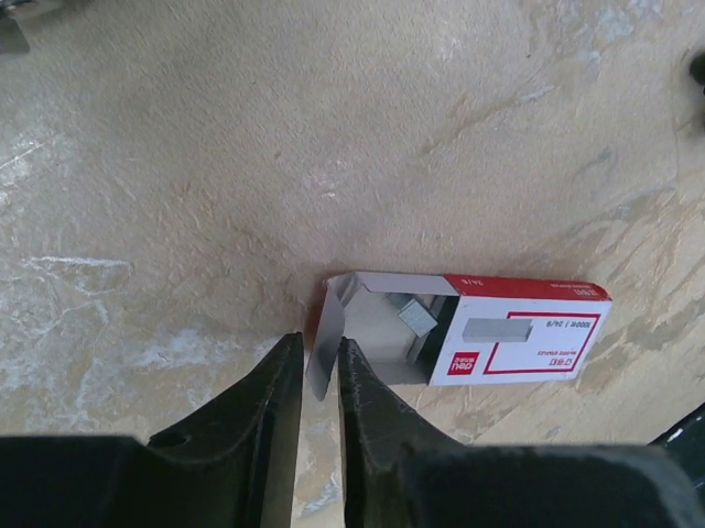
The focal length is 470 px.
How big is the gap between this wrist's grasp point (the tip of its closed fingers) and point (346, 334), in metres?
0.01

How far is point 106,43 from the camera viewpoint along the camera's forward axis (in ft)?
0.34

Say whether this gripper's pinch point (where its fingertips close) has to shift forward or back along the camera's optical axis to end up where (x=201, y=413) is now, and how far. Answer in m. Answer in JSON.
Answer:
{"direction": "back", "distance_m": 0.062}

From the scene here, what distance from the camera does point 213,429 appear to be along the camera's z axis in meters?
0.08

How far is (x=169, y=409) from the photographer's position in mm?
155

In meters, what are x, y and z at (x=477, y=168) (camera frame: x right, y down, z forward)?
(0.039, -0.029, 0.147)

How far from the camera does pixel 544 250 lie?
17.2cm

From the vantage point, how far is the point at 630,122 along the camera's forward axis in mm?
157

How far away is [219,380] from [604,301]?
0.14 metres

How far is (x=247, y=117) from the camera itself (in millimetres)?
120

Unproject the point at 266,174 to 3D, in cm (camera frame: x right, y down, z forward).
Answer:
(-2.3, -2.4, 12.8)

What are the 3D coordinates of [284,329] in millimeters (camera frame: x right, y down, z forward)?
(-22, 21, 153)

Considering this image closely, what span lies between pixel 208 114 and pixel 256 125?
12 mm

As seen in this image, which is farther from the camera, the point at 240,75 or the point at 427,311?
the point at 427,311

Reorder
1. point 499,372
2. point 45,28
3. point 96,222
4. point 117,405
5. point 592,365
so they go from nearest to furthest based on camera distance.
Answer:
1. point 45,28
2. point 96,222
3. point 117,405
4. point 499,372
5. point 592,365

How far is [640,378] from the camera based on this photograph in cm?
23.1

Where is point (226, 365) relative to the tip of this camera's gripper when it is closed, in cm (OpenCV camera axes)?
(-3.1, 0.8, 0.6)

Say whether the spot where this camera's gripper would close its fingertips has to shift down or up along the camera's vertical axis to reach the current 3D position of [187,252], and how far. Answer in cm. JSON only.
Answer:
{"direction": "up", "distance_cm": 2.9}

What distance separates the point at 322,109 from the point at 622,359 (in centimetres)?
18.4

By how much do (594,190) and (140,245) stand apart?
0.15 metres

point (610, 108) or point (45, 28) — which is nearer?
point (45, 28)

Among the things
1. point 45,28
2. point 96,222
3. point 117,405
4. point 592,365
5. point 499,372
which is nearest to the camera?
point 45,28

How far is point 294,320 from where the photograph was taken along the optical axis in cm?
15.3

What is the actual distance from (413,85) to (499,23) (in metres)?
0.03

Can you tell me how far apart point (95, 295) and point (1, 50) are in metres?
0.07

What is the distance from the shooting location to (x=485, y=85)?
0.443ft

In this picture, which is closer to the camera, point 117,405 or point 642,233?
point 117,405
